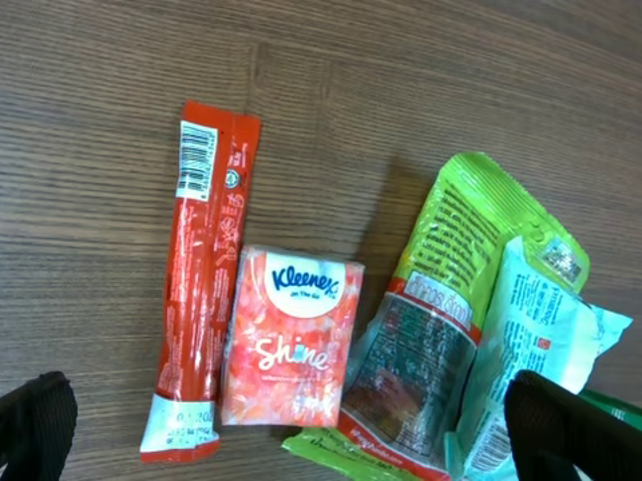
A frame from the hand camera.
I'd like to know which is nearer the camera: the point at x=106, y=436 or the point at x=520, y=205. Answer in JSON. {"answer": "point at x=106, y=436"}
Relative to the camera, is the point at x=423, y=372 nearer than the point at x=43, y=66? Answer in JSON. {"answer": false}
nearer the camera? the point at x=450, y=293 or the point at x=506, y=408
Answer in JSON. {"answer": "point at x=506, y=408"}
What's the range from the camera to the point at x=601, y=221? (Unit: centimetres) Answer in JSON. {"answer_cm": 29.7}
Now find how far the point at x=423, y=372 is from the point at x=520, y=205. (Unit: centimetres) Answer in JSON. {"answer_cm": 10.1}
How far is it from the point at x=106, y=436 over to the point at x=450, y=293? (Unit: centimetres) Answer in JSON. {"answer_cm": 16.8}
